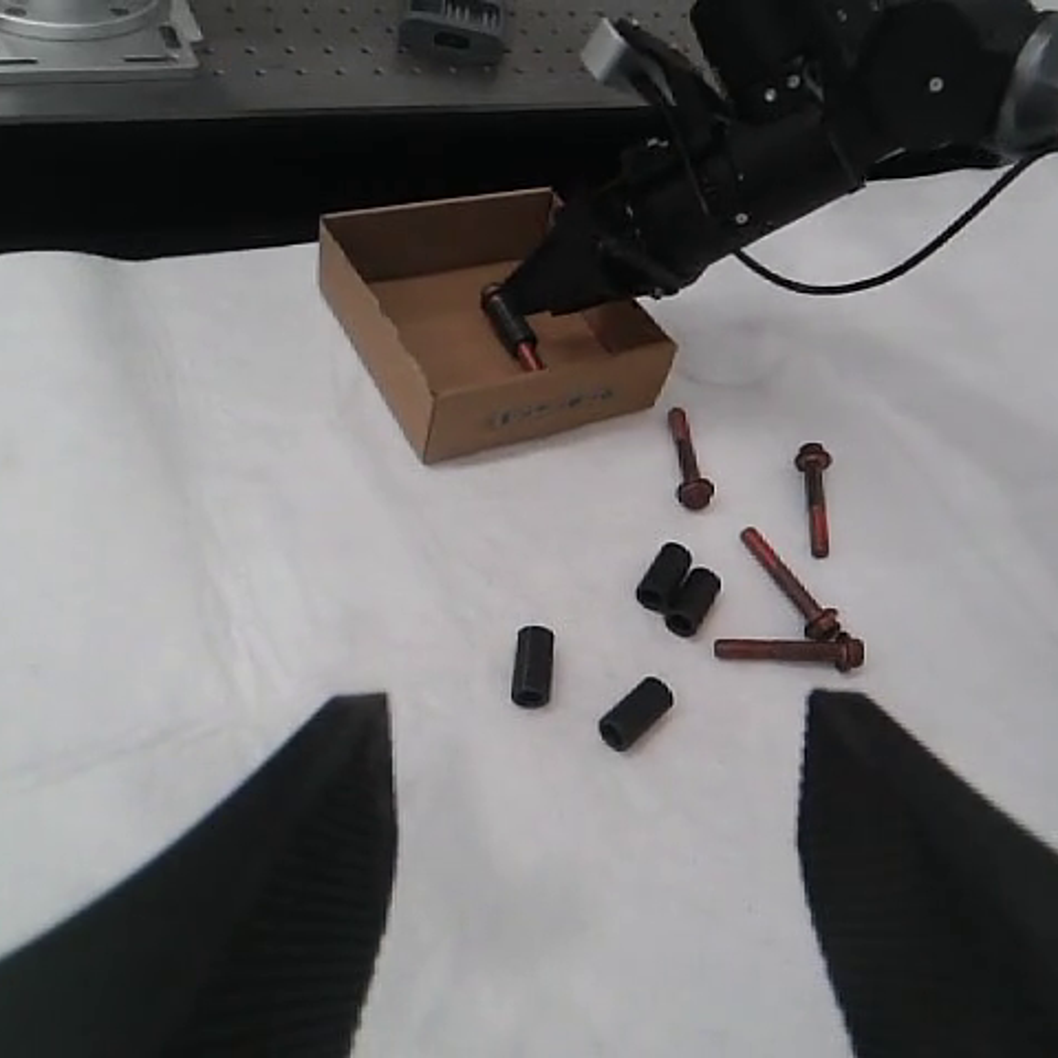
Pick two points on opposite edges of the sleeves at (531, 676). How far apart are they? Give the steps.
Physical span ≈ 3.7 cm
Endpoints: (530, 708), (534, 627)
Span in the image = sqrt((534 - 530)^2 + (708 - 627)^2) = 81 px
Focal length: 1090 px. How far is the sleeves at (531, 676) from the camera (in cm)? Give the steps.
Depth = focal length * physical span / span in the image = 1090 * 3.7 / 81 = 49.8 cm
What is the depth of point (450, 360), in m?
0.64
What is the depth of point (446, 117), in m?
0.71
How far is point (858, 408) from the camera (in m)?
0.70
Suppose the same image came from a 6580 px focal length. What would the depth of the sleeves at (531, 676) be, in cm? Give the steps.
Depth = focal length * physical span / span in the image = 6580 * 3.7 / 81 = 300.6 cm
